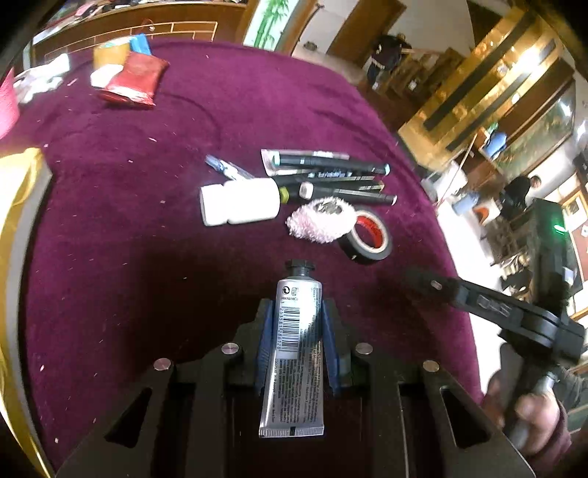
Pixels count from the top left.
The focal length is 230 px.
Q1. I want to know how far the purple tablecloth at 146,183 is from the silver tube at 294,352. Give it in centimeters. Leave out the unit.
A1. 18.3

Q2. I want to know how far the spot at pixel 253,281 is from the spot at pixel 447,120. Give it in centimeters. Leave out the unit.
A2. 216.2

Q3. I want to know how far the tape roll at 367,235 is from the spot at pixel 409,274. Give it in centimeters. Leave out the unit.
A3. 6.9

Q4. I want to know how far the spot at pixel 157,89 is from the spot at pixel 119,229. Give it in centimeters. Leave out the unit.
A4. 23.5

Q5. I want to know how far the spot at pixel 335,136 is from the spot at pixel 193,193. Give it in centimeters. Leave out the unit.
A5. 23.1

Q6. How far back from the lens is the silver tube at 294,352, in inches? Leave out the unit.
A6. 4.0

